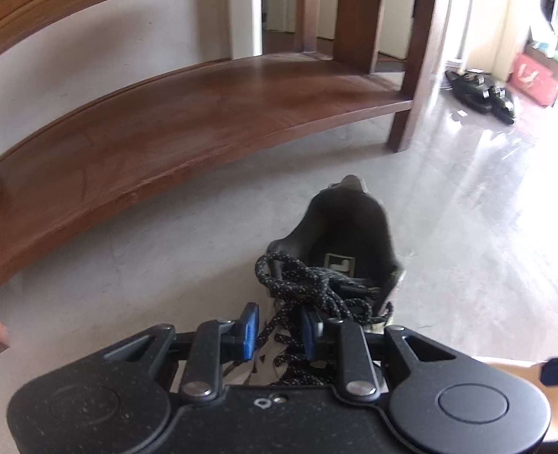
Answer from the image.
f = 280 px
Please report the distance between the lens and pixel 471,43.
~84.0cm
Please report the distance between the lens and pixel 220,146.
~23.8cm
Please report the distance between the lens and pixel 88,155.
~21.1cm
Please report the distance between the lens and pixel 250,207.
~29.9cm
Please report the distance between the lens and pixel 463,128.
~48.1cm
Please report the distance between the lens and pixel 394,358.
~7.5cm
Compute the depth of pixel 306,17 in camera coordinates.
~43.5cm
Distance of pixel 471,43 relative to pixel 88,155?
~145.3cm
